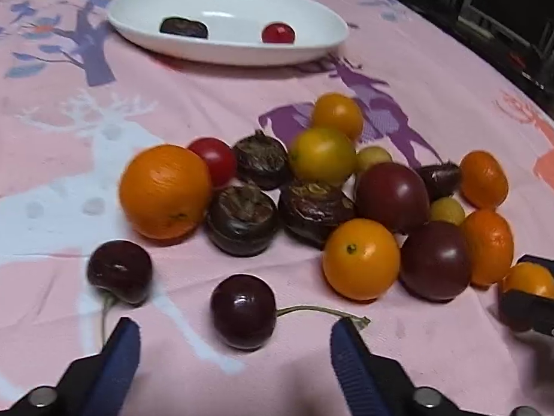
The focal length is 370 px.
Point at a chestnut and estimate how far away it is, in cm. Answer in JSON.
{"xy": [182, 26], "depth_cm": 29.3}
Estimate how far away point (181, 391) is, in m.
0.136
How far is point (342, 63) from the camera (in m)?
0.343
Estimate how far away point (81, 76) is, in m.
0.276
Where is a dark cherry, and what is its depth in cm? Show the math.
Location: (243, 311)
Endpoints: (227, 277), (261, 346)
Size in pixels = sqrt((261 - 227)^2 + (346 - 277)^2) = 77 px
Real size ≈ 3.1 cm
Distance from the camera = focal length * real size / size in pixels = 370 * 3.1 / 77 = 14.9 cm
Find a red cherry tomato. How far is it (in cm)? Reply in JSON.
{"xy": [277, 32], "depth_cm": 30.6}
